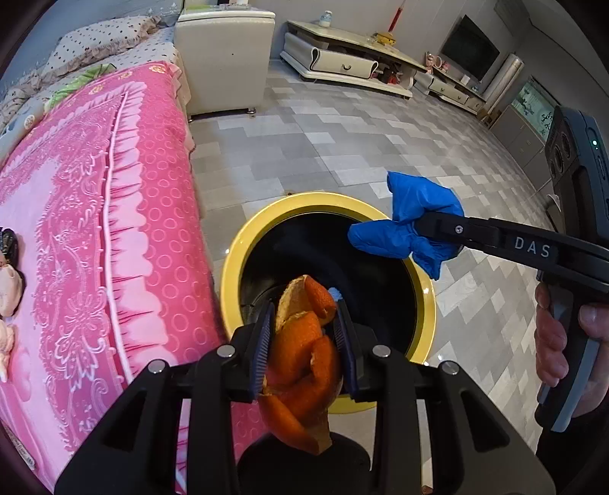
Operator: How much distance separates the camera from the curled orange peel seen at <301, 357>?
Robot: It's about 0.090 m away.
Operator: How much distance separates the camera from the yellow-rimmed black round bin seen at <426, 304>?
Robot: It's about 0.279 m away.
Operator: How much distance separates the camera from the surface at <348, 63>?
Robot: It's about 1.430 m away.
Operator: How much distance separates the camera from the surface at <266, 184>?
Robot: It's about 0.907 m away.
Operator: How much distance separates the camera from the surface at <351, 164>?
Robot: It's about 1.101 m away.
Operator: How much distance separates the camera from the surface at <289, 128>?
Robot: It's about 1.132 m away.
